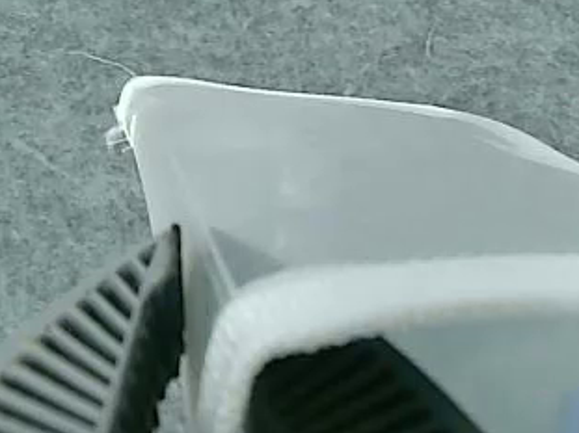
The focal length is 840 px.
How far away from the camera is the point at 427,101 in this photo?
0.376 metres

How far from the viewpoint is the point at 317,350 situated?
0.344 feet

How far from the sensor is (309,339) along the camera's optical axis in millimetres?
102

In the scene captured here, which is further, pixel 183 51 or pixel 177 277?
pixel 183 51

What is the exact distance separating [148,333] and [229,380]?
0.052 feet

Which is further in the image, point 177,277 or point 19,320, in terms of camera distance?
point 19,320

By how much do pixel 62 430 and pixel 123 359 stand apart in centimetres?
1.4

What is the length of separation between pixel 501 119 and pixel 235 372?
0.976 feet

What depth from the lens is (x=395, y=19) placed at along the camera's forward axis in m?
0.399

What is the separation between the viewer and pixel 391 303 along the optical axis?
10.6 centimetres

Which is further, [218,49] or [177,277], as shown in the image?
[218,49]

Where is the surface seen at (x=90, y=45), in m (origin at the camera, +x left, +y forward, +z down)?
(0.090, 0.372, -0.077)

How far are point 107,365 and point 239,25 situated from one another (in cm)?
30.3

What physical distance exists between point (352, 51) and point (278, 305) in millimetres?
298

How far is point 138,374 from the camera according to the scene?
0.106 meters

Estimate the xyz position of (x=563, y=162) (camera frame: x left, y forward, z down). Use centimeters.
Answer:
(-11.8, 36.2, -2.3)

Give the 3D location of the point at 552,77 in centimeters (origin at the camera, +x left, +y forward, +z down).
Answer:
(-12.3, 39.2, -6.6)

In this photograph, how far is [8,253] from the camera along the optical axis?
0.322 m

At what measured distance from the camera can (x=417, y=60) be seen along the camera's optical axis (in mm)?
388

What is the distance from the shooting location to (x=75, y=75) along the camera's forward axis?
1.192 feet

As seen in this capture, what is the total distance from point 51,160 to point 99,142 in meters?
0.021
